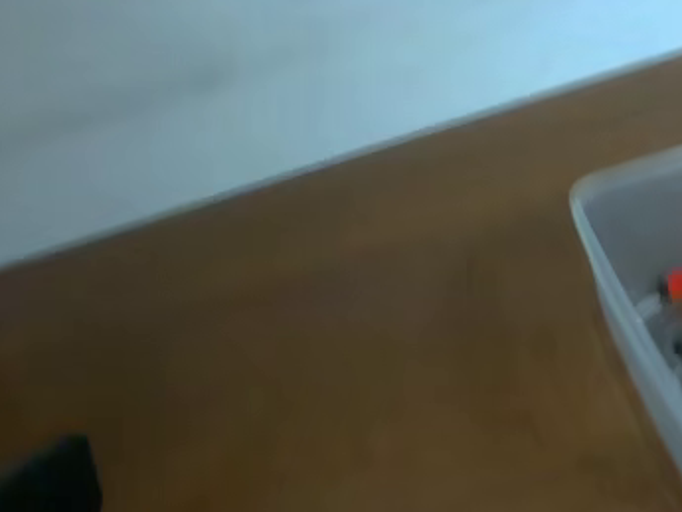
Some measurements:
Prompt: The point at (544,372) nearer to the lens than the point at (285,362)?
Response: yes

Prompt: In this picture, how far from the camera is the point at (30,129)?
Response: The depth is 63.3 centimeters.

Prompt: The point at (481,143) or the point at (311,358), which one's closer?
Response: The point at (311,358) is nearer the lens.

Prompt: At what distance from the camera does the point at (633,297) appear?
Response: Somewhere near 39.9 centimeters.

